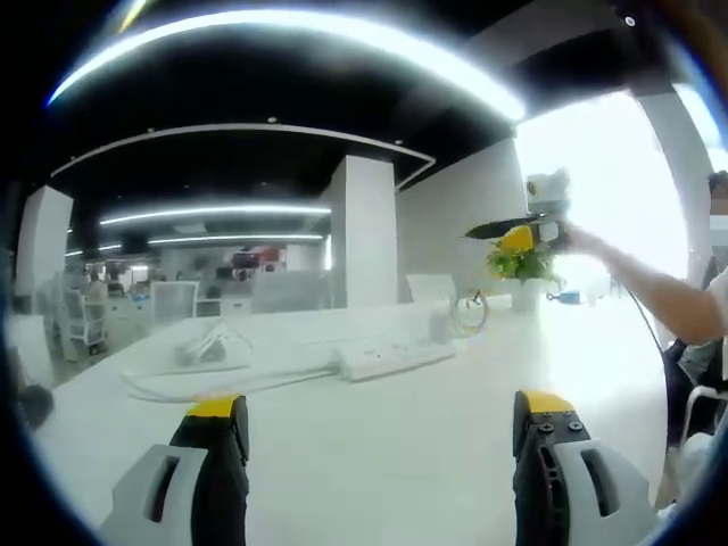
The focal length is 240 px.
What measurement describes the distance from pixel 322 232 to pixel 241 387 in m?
4.800

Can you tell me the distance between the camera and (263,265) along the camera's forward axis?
4.367 meters

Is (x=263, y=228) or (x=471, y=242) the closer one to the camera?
(x=471, y=242)

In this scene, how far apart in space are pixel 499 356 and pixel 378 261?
277.7 cm

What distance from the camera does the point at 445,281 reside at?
68.80 inches

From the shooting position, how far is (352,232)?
2.939 m

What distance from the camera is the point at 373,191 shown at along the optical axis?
3036 millimetres

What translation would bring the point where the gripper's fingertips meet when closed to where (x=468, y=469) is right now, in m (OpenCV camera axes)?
(0.069, 0.080, 0.000)

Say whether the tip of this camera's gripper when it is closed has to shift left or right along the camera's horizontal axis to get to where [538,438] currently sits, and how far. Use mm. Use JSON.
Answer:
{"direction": "right", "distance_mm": 62}

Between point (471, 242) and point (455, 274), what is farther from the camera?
point (455, 274)

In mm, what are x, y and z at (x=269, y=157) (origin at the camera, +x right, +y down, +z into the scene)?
(-1430, -1738, 2724)

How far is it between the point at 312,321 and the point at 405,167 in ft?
10.673

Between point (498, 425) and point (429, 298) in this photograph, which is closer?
point (498, 425)

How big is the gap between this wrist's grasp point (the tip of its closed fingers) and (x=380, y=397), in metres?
0.153

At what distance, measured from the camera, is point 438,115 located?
82.12 inches

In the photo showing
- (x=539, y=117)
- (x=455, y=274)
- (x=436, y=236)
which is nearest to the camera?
(x=539, y=117)

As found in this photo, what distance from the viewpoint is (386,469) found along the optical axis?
13.6cm

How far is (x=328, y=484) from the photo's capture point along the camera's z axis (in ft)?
0.391

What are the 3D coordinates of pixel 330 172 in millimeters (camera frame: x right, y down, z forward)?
(-666, -1722, 3354)

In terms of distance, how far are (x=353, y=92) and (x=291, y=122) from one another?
2.574 feet

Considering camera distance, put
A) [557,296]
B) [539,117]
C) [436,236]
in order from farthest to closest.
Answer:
[436,236]
[539,117]
[557,296]

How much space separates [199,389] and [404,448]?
26.0 centimetres

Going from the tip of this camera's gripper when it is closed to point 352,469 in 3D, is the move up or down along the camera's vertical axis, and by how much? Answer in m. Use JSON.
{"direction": "down", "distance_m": 0.082}

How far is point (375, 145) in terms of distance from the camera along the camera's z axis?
2.673 meters

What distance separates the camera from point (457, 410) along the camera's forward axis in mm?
213

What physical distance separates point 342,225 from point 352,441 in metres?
3.008

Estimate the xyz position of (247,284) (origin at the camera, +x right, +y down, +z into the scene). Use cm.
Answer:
(-245.4, -0.7, 422.0)
